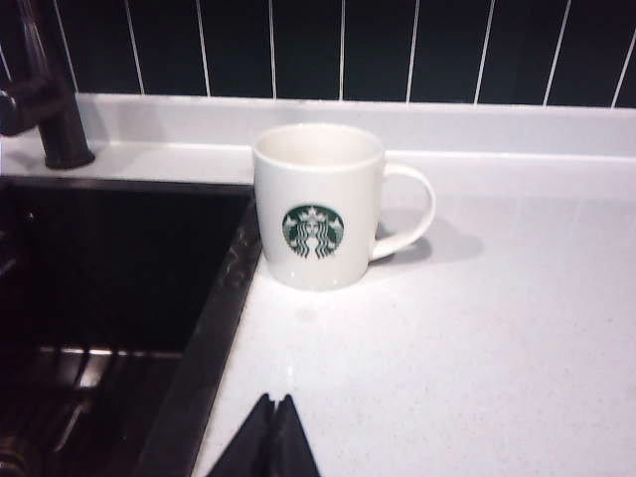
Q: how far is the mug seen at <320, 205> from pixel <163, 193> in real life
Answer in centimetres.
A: About 22.1 centimetres, straight-line.
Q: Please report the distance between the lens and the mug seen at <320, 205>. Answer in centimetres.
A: The depth is 26.5 centimetres.
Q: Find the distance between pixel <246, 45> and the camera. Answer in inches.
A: It's 19.6 inches away.
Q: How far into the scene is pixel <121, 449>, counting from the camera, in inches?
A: It's 16.7 inches away.
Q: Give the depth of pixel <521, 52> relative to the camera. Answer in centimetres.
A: 48.7 centimetres or so.
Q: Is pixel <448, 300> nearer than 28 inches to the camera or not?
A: Yes.
